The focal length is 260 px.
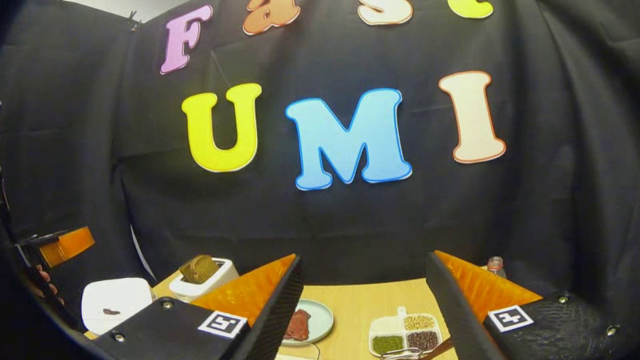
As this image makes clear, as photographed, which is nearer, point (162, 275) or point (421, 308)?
point (421, 308)

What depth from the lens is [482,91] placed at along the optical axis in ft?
1.934

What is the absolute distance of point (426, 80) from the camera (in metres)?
0.632

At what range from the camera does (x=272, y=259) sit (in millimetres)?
809

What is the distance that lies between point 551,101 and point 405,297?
0.777 m

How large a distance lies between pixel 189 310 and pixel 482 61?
86.4 cm

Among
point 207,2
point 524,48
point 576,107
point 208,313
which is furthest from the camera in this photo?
point 207,2

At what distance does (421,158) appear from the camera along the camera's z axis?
26.16 inches

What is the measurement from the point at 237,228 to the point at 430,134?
68.8 centimetres

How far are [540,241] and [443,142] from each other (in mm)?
489

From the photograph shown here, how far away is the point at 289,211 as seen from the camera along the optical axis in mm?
769

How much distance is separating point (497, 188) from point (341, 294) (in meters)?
0.567

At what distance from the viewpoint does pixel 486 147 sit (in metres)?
0.610

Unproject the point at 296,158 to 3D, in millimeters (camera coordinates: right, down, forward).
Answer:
(-69, -71, 740)

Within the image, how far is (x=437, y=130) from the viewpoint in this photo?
2.112ft

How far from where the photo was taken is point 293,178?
750mm

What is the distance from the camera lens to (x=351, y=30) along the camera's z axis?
65.6cm

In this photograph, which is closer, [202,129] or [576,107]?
[576,107]

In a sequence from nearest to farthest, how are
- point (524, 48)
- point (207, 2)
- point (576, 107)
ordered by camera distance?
point (576, 107), point (524, 48), point (207, 2)

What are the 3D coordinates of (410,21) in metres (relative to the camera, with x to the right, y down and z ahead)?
(0.266, -0.554, 0.614)

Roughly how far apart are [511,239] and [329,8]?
1.032 metres

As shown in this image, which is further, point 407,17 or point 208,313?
point 407,17

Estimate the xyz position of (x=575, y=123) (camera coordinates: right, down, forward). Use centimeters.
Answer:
(75.5, -16.1, 45.4)
